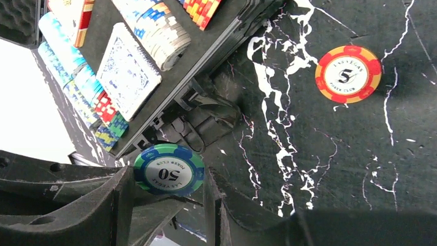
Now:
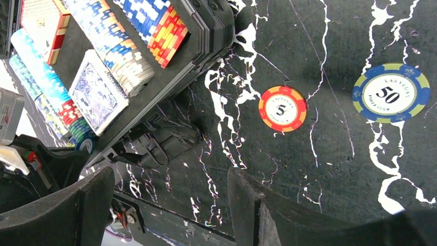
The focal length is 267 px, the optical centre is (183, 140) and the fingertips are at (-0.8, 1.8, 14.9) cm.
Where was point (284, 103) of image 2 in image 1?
[350, 67]
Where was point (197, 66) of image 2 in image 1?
[244, 23]
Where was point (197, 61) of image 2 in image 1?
[243, 16]
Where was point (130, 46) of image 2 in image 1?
[163, 11]
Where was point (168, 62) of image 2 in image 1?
[208, 20]
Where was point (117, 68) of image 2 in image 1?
[149, 36]
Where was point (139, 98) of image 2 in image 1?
[173, 73]
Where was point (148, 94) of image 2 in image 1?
[183, 67]
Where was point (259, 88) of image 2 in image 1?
[316, 52]
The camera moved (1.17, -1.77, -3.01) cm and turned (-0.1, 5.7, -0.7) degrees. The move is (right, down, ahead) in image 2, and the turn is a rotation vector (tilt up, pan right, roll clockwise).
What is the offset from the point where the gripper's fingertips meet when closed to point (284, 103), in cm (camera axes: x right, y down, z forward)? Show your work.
Match in image 1: (350, 67)
Lens distortion: small
Corrected for the turn = (350, 67) rotated by (0.1, -5.7, 0.7) degrees = (316, 72)
Parallax in x = 316 - 284 = 32 px
Pixels from centre = 316 - 183 = 133 px
Depth = (focal length * move right - pixels from centre * move ahead) / parallax = (267 * 1.17 - 133 * (-3.01)) / 32 = (312.39 - (-400.33)) / 32 = 712.72 / 32 = 22.3 cm
Right of the camera = (x - centre x) * depth / focal length = (284 - 183) * 22.3 / 267 = 8.4 cm
Down from the camera = (y - centre y) * depth / focal length = (103 - 140) * 22.3 / 267 = -3.1 cm
From the fingertips = (right, down, depth) - fingertips = (8.4, -3.1, 22.3) - (-0.8, 1.8, 14.9) = (9.2, -4.9, 7.4) cm
Between the fingers? no
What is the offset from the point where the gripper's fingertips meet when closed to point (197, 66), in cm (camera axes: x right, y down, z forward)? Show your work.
Match in image 1: (244, 23)
Lens distortion: small
Corrected for the turn = (244, 23) rotated by (0.1, -5.7, 0.7) degrees = (218, 25)
Parallax in y = 25 - 66 = -41 px
Pixels from centre = 25 - 140 = -115 px
Depth = (focal length * move down - pixels from centre * move ahead) / parallax = (267 * (-1.77) - (-115) * (-3.01)) / (-41) = (-472.59 - 346.15) / (-41) = -818.74 / (-41) = 20.0 cm
Right of the camera = (x - centre x) * depth / focal length = (197 - 183) * 20.0 / 267 = 1.0 cm
Down from the camera = (y - centre y) * depth / focal length = (66 - 140) * 20.0 / 267 = -5.5 cm
From the fingertips = (right, down, depth) - fingertips = (1.0, -5.5, 20.0) - (-0.8, 1.8, 14.9) = (1.8, -7.3, 5.1) cm
Between the fingers? no
